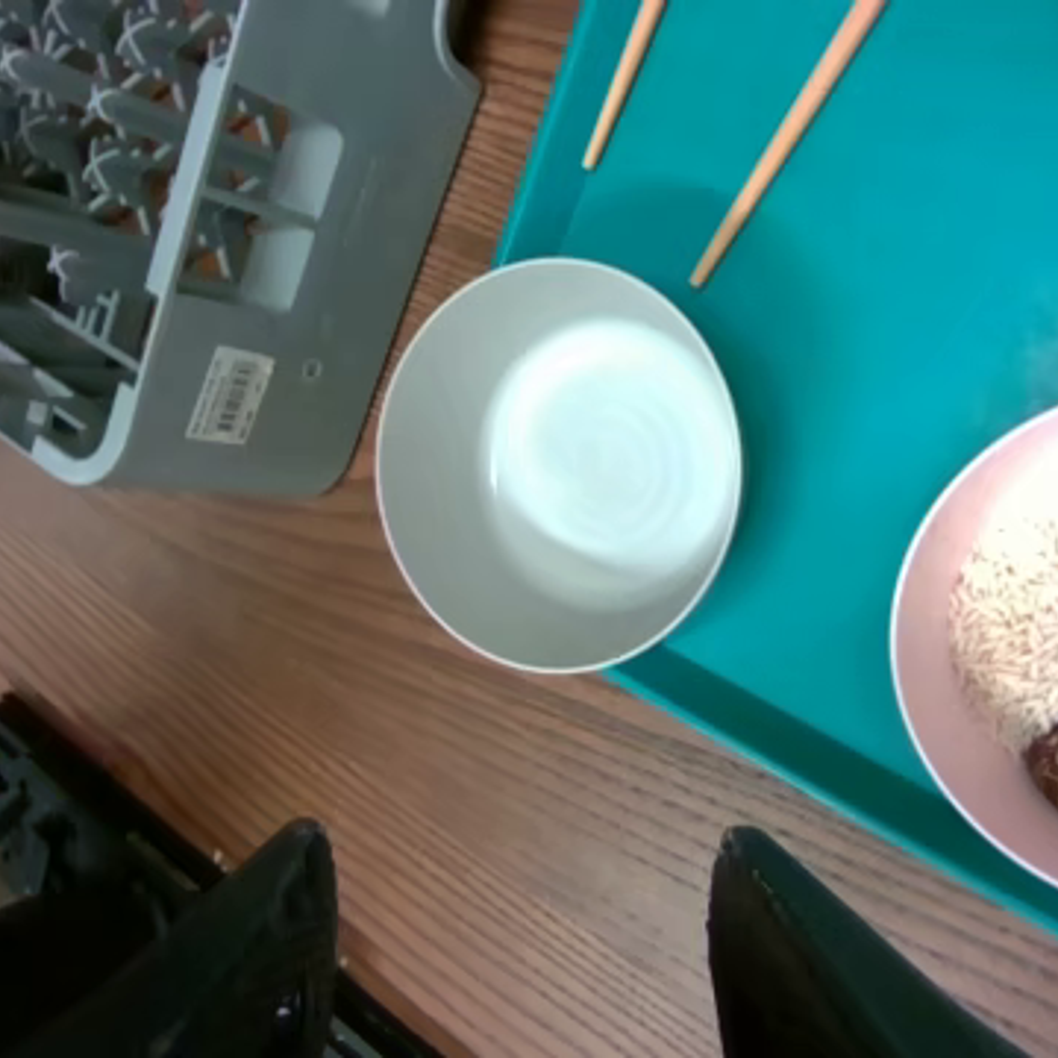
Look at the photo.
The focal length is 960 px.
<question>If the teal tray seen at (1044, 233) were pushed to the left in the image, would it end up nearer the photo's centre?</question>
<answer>yes</answer>
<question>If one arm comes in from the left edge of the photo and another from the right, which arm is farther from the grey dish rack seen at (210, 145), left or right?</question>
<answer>right</answer>
